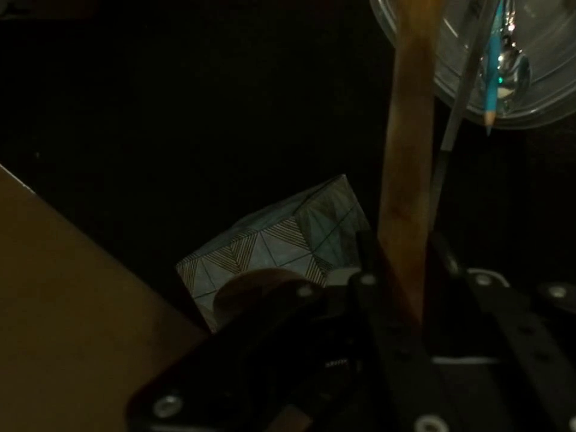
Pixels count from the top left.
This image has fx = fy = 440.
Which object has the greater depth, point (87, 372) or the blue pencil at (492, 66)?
point (87, 372)
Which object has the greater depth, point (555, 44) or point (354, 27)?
point (354, 27)
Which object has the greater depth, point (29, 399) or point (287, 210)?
point (29, 399)
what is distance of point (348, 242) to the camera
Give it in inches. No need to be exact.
14
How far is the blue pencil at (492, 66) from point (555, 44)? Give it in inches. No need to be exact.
3
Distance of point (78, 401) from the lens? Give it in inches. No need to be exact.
16
